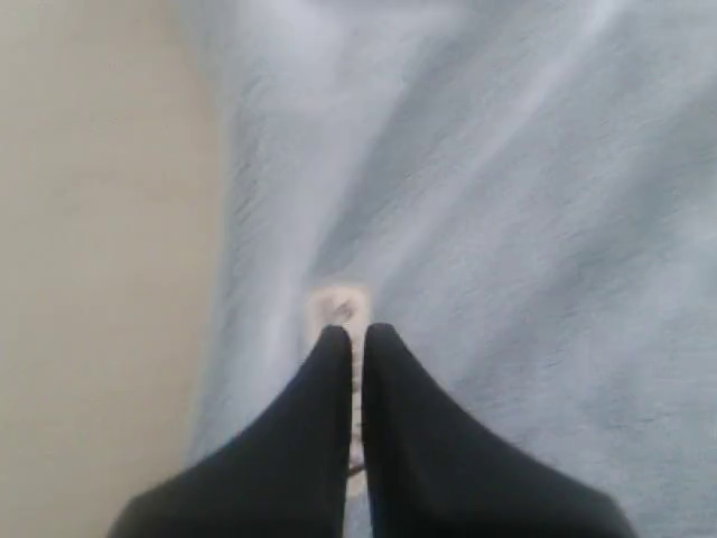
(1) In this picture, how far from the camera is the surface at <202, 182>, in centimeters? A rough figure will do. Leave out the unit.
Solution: 19
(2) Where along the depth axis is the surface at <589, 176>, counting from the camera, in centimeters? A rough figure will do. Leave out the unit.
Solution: 19
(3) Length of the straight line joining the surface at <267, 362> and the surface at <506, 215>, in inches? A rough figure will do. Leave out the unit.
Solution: 4
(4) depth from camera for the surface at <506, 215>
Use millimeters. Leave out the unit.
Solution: 187
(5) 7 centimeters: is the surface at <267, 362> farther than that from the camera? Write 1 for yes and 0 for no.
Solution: 1
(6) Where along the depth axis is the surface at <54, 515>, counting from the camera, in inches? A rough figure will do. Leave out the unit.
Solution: 7
